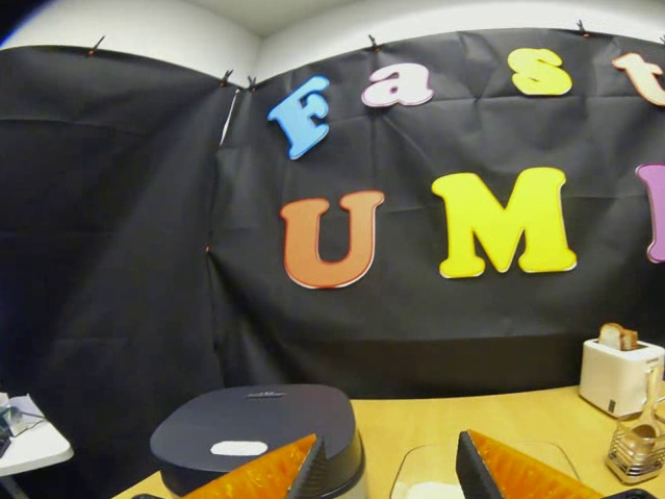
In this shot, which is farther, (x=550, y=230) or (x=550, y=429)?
(x=550, y=230)

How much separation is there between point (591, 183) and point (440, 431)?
0.758m

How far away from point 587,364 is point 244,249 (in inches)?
40.82

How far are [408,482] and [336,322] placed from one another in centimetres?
60.8

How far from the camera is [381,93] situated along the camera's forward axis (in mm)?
973

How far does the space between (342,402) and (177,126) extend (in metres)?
1.179

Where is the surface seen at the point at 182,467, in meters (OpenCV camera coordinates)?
(-0.131, 0.182, 0.188)

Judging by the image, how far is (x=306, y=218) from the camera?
1011 millimetres

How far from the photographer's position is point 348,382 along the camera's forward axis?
86.1cm

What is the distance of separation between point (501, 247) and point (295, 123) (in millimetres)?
844

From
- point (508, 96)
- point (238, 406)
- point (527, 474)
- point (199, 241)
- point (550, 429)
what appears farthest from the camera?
point (199, 241)

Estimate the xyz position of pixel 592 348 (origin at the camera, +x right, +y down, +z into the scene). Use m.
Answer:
(0.557, 0.226, 0.520)

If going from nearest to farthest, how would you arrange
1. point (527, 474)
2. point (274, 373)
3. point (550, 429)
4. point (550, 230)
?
point (527, 474) < point (550, 429) < point (550, 230) < point (274, 373)

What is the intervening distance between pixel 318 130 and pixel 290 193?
0.859 feet

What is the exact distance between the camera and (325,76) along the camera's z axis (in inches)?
43.42

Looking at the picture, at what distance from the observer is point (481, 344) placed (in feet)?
2.350

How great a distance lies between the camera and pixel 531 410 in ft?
1.765

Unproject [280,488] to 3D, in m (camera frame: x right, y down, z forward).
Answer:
(-0.024, 0.093, 0.087)

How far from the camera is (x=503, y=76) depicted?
773mm

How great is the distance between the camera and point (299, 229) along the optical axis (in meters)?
1.011

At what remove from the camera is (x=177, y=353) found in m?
0.926

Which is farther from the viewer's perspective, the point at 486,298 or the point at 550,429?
the point at 486,298
